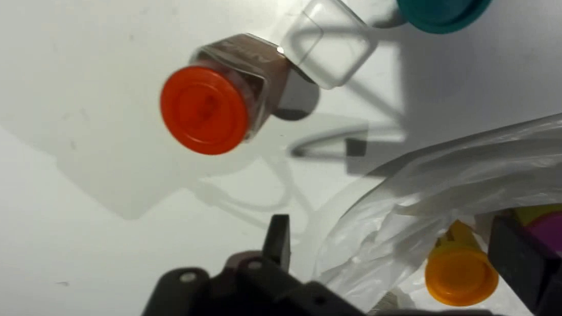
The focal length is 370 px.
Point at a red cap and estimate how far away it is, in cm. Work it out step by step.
Pixel: (204, 111)
Opposite edges: (170, 76), (238, 144)
Apparent size = √((238 - 170)² + (144 - 76)²) = 96 px
Physical size ≈ 4.4 cm
Depth = focal length × physical size / apparent size = 370 × 4.4 / 96 = 17.0 cm
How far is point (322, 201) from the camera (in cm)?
31.9
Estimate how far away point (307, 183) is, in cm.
31.3
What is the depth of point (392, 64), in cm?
26.2
